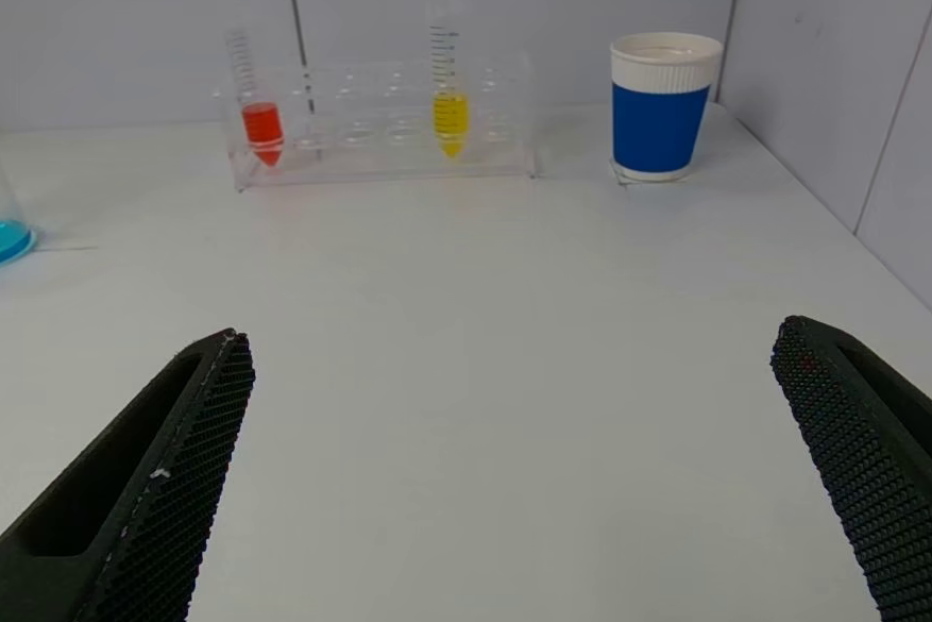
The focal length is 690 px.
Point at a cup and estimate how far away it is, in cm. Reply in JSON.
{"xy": [664, 63], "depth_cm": 46.1}
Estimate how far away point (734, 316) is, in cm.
37.9
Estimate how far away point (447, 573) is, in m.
0.254
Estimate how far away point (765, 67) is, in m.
0.572
